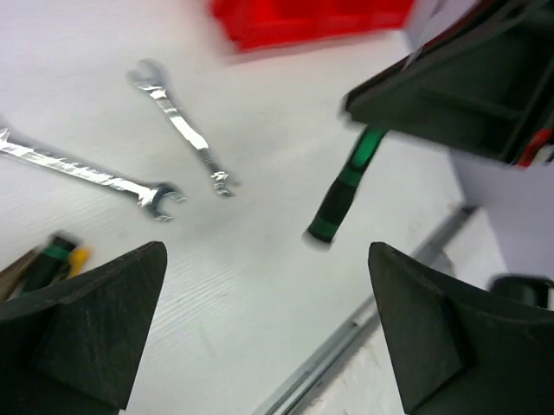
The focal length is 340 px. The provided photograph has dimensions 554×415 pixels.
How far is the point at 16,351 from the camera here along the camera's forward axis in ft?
0.218

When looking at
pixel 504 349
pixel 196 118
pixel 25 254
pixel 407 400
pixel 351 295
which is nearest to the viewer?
pixel 504 349

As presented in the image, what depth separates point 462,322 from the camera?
7.3 centimetres

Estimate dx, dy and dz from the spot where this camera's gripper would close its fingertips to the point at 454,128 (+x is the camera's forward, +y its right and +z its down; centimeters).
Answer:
(2.2, 9.6, -6.0)

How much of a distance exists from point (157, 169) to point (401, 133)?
8.49 inches

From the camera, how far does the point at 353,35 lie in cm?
52.7

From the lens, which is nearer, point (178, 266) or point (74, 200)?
point (74, 200)

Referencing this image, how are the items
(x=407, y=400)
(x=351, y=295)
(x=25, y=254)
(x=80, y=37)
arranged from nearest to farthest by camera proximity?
(x=407, y=400)
(x=25, y=254)
(x=80, y=37)
(x=351, y=295)

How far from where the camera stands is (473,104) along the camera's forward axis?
6.44 inches

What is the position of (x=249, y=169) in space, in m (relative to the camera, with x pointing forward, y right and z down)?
(0.366, -0.032, -0.046)

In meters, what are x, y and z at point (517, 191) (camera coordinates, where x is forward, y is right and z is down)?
(0.634, 0.452, -0.040)

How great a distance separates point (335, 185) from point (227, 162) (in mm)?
177

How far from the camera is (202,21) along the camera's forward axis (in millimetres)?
358

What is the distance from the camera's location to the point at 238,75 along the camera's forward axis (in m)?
0.376

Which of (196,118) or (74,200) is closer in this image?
(74,200)

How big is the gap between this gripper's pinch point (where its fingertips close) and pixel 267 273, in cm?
21.6

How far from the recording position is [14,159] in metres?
0.240

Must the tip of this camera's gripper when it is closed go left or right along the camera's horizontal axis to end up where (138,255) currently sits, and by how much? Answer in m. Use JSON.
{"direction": "left", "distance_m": 0.046}

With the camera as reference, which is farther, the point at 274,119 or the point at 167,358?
the point at 274,119

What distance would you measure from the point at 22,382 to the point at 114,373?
3.9 centimetres

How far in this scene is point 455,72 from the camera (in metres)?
0.158

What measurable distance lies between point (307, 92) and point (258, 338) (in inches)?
12.13

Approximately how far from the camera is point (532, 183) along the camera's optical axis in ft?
2.012

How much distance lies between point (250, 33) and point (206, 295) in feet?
0.872

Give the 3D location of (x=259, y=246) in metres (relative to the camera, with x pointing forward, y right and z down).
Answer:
(0.359, -0.021, 0.036)

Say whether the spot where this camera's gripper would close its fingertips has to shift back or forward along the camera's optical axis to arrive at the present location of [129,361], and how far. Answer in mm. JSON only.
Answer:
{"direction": "back", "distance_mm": 35}

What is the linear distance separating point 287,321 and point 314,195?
0.153m
